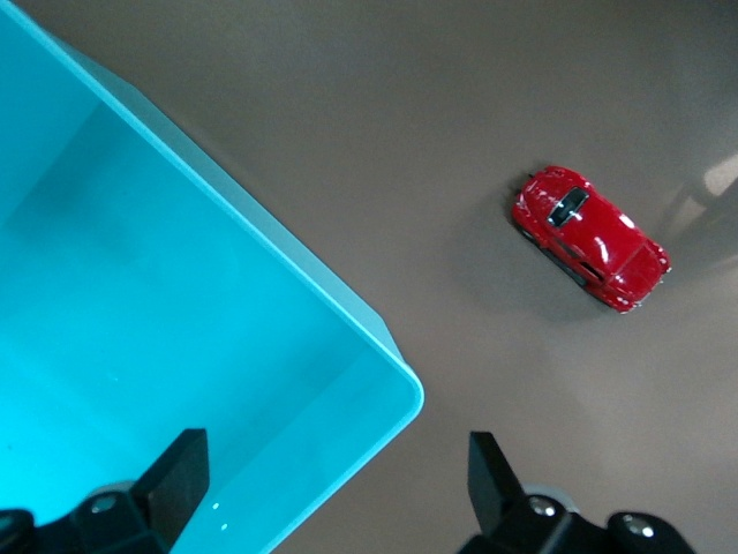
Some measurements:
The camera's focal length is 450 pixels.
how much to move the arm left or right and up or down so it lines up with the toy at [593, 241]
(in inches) Move 6 inches right and 3 inches up to align with the toy at [593, 241].
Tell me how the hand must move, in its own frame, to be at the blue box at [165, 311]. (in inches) It's 5 inches left, 1 inch up and 5 inches forward.
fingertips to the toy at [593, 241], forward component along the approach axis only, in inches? 4 inches from the fingertips.
